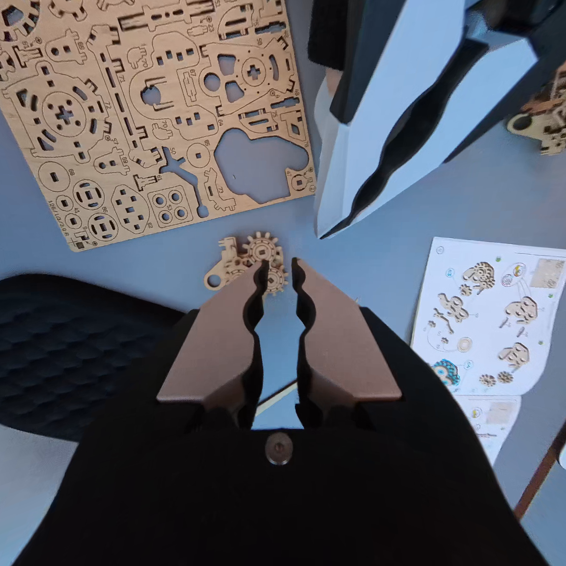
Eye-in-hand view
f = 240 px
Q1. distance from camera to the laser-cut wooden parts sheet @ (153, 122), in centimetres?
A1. about 15.3 cm

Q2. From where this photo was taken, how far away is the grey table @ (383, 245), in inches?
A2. about 7.6 in

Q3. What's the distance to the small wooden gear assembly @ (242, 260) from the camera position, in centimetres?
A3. about 17.7 cm

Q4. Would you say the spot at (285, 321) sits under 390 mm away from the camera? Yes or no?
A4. yes

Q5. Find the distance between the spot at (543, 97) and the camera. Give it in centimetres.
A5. about 14.9 cm

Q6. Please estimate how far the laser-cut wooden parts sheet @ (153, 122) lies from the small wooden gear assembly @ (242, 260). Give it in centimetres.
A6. about 10.4 cm

